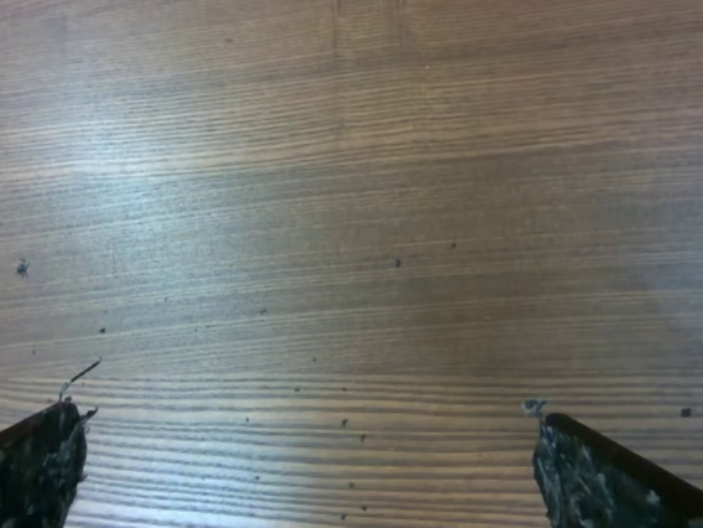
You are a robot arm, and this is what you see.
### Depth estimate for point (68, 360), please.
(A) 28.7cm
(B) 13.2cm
A

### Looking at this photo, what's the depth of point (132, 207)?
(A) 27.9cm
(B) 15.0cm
A

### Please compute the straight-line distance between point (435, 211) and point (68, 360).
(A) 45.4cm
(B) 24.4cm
B

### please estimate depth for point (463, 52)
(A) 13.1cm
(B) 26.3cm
B

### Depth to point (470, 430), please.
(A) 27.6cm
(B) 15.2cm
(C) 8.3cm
A

